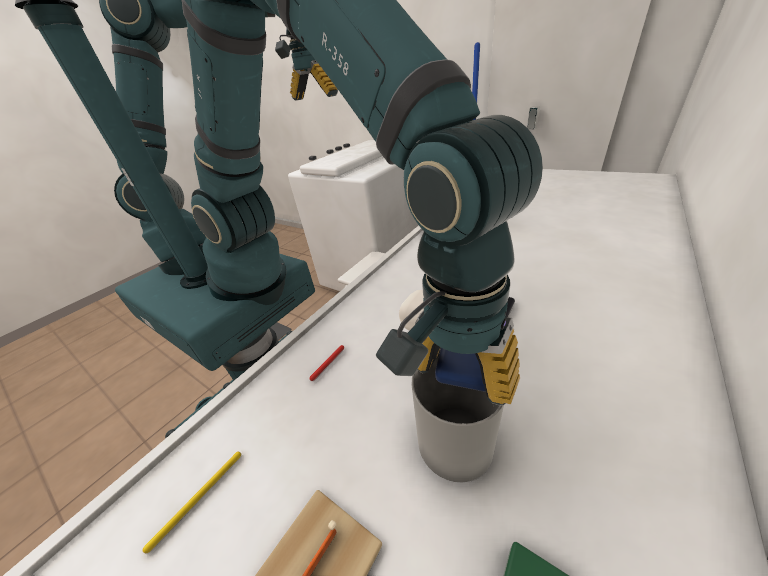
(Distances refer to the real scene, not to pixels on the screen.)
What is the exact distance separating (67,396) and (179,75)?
2.810 metres

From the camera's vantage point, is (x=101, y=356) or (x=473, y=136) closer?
(x=473, y=136)

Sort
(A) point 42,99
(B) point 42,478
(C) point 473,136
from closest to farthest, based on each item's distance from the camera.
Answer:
(C) point 473,136
(B) point 42,478
(A) point 42,99

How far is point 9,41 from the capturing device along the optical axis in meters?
1.990

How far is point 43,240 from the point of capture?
233.4cm

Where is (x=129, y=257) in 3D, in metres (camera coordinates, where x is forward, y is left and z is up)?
(2.809, 2.387, 0.286)

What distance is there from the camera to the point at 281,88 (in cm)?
247.8

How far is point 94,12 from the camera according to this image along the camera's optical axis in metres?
2.264

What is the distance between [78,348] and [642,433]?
116.18 inches

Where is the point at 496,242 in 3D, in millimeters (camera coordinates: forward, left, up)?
(215, -81, 33)

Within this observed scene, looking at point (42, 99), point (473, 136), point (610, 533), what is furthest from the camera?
point (42, 99)

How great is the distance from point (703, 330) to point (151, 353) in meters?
2.503

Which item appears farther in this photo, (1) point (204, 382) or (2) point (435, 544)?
(1) point (204, 382)

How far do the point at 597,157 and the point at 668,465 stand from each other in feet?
5.475

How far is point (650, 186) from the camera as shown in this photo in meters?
1.024

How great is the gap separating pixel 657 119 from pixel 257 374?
1953mm

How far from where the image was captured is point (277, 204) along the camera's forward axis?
11.087 feet

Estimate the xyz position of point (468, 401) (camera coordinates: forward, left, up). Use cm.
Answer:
(42.2, -11.9, -16.0)

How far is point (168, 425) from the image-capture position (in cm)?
147.6

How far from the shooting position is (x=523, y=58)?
1499mm

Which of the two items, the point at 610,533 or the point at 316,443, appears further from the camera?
the point at 316,443

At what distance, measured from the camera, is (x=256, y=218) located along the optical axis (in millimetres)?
536

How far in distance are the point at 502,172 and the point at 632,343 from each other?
518 mm
